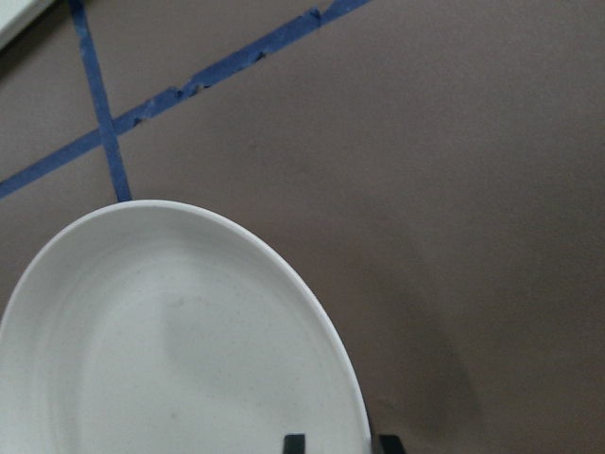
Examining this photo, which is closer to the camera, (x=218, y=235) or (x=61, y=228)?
(x=218, y=235)

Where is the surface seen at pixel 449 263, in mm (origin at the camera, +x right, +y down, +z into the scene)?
(57, 15, 172)

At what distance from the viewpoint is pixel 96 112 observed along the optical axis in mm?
242

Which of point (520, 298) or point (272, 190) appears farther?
point (272, 190)

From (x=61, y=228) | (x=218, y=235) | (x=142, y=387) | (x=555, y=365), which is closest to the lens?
(x=555, y=365)

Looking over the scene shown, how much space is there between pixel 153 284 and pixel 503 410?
0.166 m

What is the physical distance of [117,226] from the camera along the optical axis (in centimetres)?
20.8

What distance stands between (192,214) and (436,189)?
4.04 inches

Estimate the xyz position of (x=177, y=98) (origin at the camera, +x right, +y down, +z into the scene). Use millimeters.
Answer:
(-64, -64, 222)

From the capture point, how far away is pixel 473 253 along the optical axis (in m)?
0.170

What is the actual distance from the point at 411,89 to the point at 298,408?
143 millimetres

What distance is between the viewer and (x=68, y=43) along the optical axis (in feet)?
0.825

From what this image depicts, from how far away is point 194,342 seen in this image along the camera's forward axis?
0.211m

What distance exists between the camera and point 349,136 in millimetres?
189

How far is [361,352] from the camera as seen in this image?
0.183 meters

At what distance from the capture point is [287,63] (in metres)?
0.200

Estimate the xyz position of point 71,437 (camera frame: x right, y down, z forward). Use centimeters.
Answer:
(-12.6, 11.5, 23.6)

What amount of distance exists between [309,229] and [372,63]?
0.076 m

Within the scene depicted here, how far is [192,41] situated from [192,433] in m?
0.193

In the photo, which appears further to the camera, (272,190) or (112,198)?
(112,198)

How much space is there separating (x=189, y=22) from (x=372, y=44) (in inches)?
3.83

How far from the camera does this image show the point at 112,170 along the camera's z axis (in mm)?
236

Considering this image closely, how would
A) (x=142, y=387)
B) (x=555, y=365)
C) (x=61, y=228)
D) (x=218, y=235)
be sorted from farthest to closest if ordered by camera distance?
(x=61, y=228) → (x=142, y=387) → (x=218, y=235) → (x=555, y=365)
